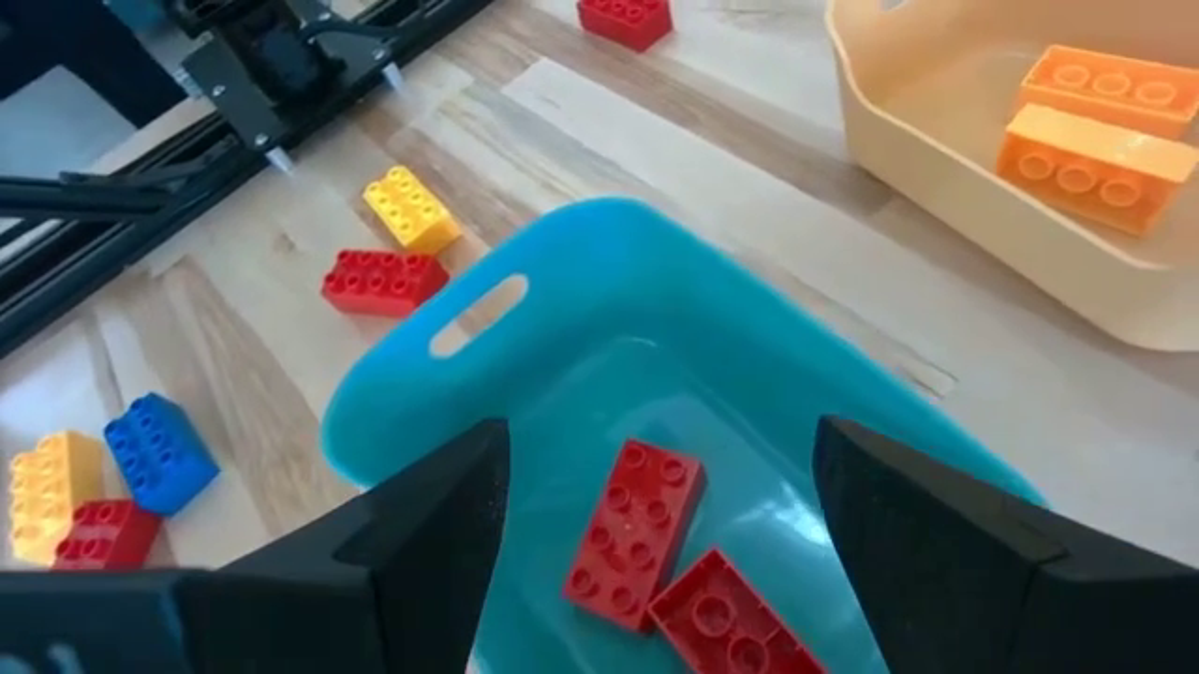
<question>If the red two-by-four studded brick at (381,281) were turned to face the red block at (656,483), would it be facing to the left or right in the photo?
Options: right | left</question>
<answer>right</answer>
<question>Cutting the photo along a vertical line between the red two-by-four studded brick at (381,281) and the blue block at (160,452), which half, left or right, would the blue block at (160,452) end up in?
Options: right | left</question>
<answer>left</answer>
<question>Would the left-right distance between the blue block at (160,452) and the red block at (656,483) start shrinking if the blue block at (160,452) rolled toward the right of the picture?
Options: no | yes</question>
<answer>yes</answer>
